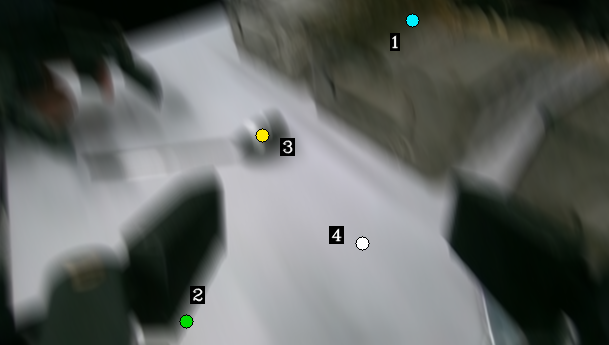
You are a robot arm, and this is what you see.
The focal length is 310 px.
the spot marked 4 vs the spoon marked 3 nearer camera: The spot marked 4.
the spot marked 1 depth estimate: 33.5 centimeters.
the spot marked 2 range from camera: 17.8 centimeters.
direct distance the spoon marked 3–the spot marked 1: 21.5 centimeters.
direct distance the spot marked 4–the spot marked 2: 11.4 centimeters.
